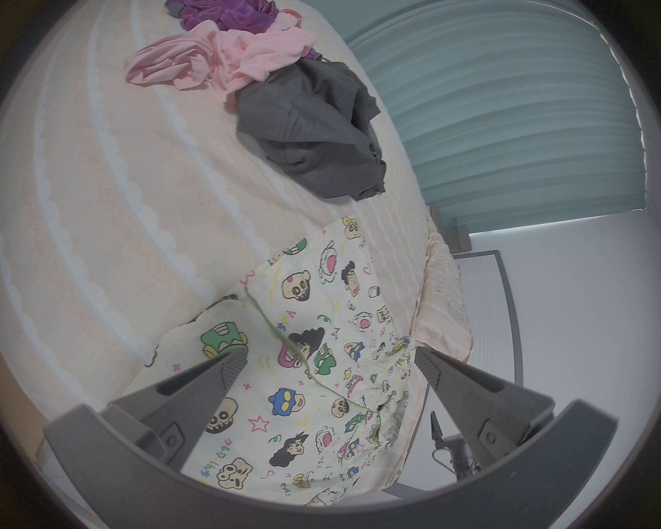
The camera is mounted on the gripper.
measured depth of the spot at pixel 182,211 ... 0.13 m
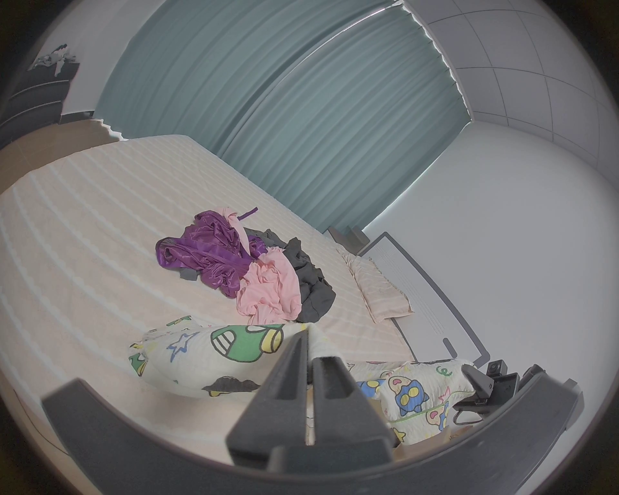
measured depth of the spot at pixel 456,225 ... 1.14 m
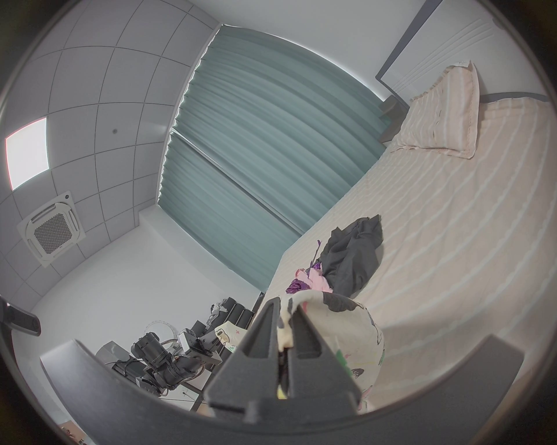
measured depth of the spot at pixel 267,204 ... 1.89 m
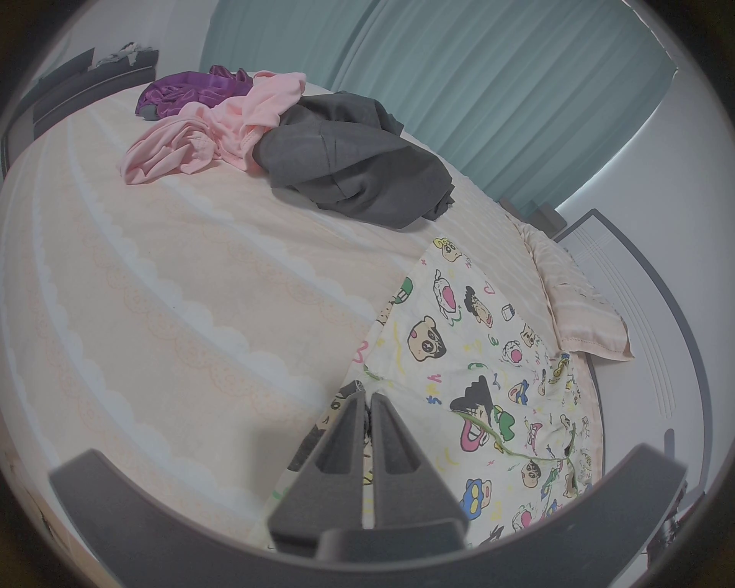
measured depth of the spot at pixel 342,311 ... 0.15 m
